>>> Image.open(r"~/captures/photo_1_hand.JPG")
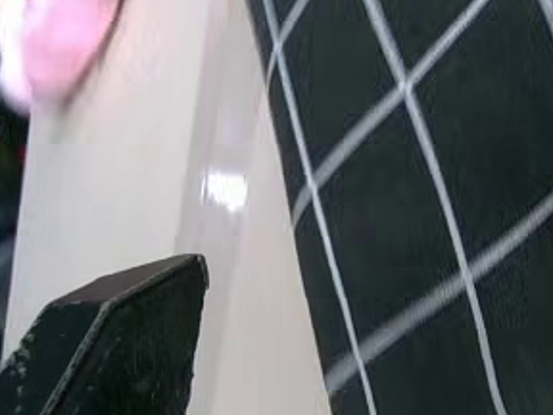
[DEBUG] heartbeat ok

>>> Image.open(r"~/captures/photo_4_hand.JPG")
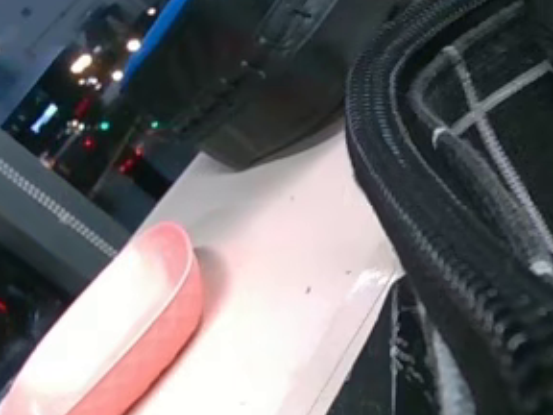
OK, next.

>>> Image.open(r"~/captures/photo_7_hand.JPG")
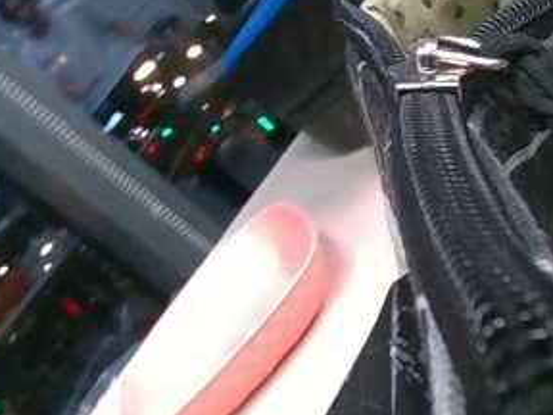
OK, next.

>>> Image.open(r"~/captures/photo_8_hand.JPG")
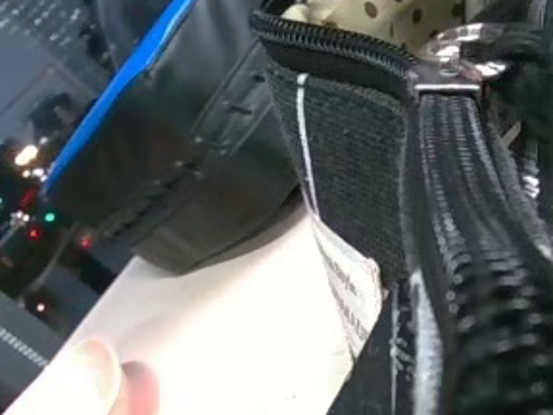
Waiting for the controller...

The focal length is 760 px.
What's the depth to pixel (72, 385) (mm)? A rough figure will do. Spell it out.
four hundred forty-two millimetres

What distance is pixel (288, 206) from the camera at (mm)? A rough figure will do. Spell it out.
four hundred forty-four millimetres

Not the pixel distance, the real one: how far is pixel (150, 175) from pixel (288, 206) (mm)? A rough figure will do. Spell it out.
seventy-nine millimetres

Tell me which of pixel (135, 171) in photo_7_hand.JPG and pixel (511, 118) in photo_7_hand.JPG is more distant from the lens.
pixel (135, 171) in photo_7_hand.JPG

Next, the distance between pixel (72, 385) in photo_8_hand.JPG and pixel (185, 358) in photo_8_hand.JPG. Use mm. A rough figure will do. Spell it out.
seventy-two millimetres

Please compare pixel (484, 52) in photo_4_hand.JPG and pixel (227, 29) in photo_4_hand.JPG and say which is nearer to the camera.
pixel (484, 52) in photo_4_hand.JPG

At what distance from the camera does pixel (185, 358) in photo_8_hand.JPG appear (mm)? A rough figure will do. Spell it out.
four hundred sixteen millimetres

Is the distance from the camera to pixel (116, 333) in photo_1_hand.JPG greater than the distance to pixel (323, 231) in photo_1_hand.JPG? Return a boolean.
false

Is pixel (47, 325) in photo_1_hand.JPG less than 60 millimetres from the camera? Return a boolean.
false

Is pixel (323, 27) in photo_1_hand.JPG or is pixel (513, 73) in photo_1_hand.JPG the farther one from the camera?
pixel (323, 27) in photo_1_hand.JPG

